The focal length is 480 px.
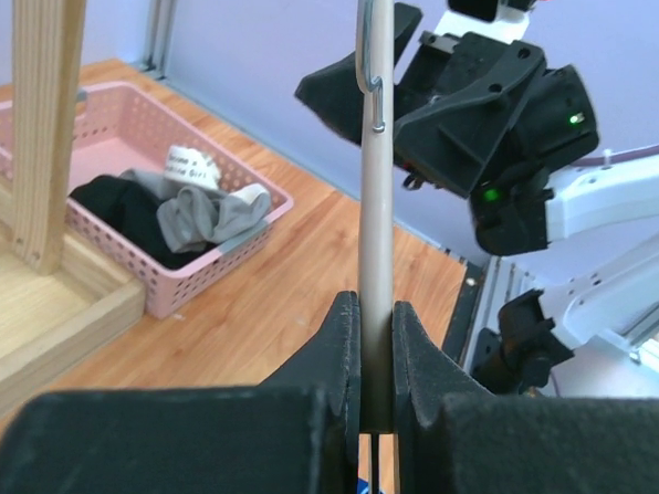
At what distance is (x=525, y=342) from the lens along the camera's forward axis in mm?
507

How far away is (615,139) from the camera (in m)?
0.67

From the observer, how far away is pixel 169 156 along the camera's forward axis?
0.53 metres

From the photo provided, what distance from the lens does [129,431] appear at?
1.37 inches

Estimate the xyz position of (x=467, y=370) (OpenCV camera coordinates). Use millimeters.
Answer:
(183, 164, 614)

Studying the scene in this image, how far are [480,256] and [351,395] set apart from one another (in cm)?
82.4

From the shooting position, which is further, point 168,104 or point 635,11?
point 168,104

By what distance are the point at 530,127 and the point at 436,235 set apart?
0.54 m

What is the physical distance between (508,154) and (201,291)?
0.37 m

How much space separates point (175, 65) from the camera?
0.94m

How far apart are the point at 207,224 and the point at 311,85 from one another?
274mm

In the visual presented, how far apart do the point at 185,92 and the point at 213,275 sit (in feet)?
1.71

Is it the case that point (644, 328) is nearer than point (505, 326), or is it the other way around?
point (505, 326)

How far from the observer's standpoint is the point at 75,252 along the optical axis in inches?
19.39

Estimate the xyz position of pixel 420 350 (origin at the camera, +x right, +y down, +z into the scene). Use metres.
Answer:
(0.019, 0.021, 0.097)

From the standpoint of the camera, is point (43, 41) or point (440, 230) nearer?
point (43, 41)

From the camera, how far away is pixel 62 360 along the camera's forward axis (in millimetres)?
436

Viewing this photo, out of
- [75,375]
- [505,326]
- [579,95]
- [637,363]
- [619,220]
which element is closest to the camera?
[579,95]

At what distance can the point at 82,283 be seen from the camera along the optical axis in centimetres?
50.7

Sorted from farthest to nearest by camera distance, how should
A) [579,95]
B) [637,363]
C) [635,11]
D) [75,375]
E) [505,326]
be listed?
[637,363]
[635,11]
[505,326]
[75,375]
[579,95]

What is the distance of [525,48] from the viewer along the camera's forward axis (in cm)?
27.0

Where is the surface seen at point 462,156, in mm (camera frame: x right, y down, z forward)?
(78, -53, 272)

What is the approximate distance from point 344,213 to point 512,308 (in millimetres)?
326
